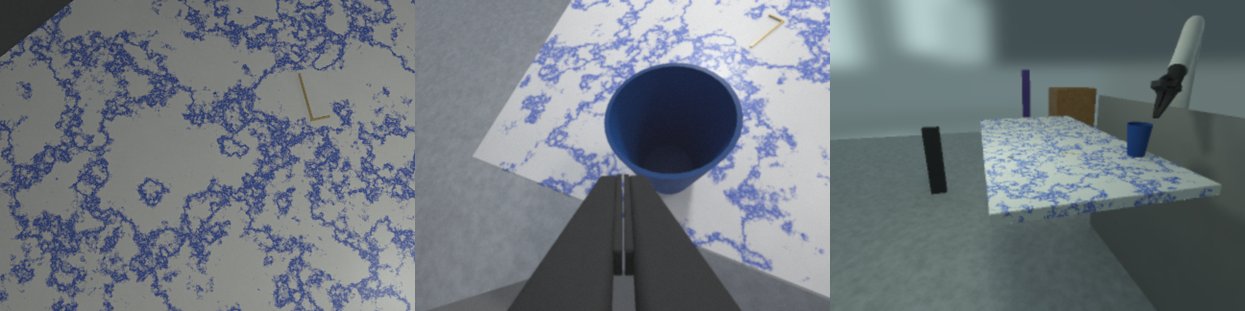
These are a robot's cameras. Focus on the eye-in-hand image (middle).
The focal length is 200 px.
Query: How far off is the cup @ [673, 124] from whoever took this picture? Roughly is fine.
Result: 19 centimeters
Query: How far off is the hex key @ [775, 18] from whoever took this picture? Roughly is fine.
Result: 27 centimeters
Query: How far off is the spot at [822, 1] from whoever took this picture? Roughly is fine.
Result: 26 centimeters
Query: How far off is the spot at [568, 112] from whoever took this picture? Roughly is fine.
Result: 28 centimeters
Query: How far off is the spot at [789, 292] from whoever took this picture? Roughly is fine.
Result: 83 centimeters
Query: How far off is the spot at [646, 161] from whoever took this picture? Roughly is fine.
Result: 23 centimeters
